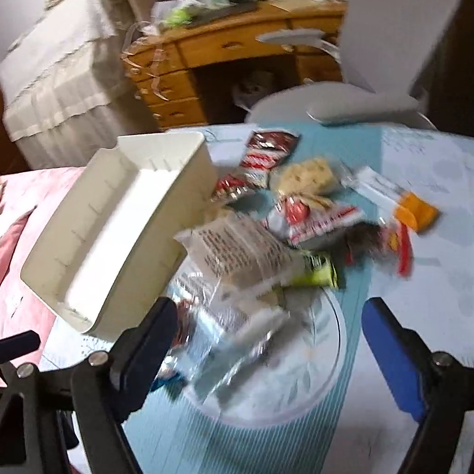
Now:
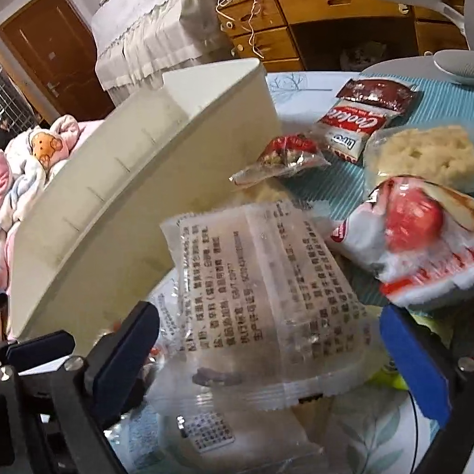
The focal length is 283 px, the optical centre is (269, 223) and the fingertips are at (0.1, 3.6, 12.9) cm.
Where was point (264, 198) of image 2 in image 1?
[223, 214]
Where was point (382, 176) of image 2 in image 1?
[281, 194]
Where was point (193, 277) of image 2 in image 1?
[215, 248]
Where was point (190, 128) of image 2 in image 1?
[174, 183]
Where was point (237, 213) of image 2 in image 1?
[220, 221]
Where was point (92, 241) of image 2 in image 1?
[130, 260]
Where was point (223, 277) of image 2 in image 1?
[227, 245]
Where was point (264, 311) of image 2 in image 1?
[249, 252]
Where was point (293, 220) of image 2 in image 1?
[246, 220]
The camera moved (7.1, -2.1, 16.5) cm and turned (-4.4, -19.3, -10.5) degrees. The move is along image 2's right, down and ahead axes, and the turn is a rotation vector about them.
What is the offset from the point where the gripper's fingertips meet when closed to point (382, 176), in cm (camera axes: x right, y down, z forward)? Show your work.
Same point in image 1: (281, 194)
Lens distortion: small
Corrected for the turn = (281, 194) rotated by (4.4, 19.3, 10.5) degrees = (390, 181)
Parallax in x = 390 - 382 = 8 px, too small to triangulate
Depth ≈ 18.3 cm
Right of the camera ≈ 7.8 cm
Down from the camera ≈ -3.3 cm
From the fingertips = (right, down, depth) - fingertips = (7.8, -3.3, 18.3) - (0.1, 3.6, 12.9) = (7.7, -6.9, 5.4) cm
Would closing now pinch that exact spot? no
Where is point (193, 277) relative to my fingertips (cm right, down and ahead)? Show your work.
Same point in image 1: (215, 248)
Lens distortion: small
Corrected for the turn = (215, 248) rotated by (4.4, 19.3, 10.5) degrees = (309, 225)
Parallax in x = 309 - 193 = 116 px
Pixels from centre = 309 - 269 = 40 px
Depth = (focal length × move right - pixels from centre × move ahead) / parallax = (283 × 7.1 - 40 × 16.5) / 116 = (2009.3 - 660) / 116 = 1349.3 / 116 = 11.6 cm
Right of the camera ≈ -3.3 cm
Down from the camera ≈ 2.3 cm
From the fingertips = (right, down, depth) - fingertips = (-3.3, 2.3, 11.6) - (0.1, 3.6, 12.9) = (-3.4, -1.3, -1.3) cm
Would closing now pinch that exact spot? maybe
